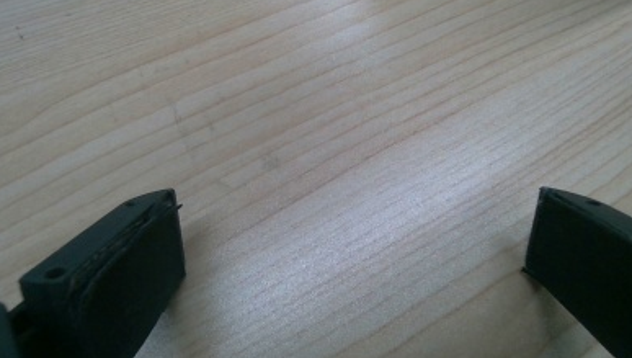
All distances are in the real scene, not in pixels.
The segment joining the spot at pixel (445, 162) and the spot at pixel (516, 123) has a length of 3.0 centimeters.
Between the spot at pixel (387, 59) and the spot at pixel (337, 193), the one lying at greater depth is the spot at pixel (387, 59).
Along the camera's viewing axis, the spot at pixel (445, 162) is 11.1 centimeters out.
